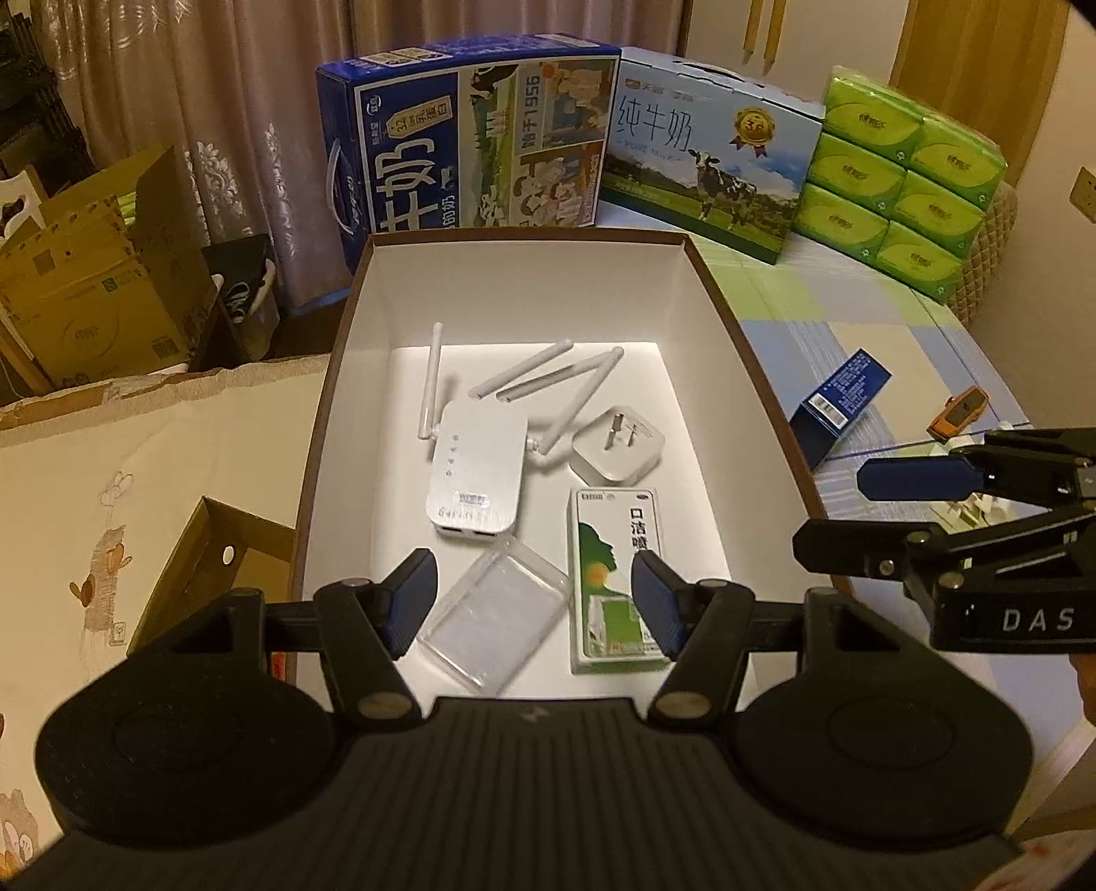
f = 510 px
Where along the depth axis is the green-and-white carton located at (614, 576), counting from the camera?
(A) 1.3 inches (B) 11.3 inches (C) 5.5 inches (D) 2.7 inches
(B) 11.3 inches
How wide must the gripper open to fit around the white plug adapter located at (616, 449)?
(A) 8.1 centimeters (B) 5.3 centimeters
(B) 5.3 centimeters
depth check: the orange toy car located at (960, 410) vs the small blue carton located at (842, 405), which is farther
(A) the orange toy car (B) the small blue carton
(A) the orange toy car
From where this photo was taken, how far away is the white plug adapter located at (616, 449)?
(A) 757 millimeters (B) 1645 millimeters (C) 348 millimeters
(C) 348 millimeters
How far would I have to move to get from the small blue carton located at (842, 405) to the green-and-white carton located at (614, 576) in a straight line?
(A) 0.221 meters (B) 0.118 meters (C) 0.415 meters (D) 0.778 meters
(A) 0.221 meters
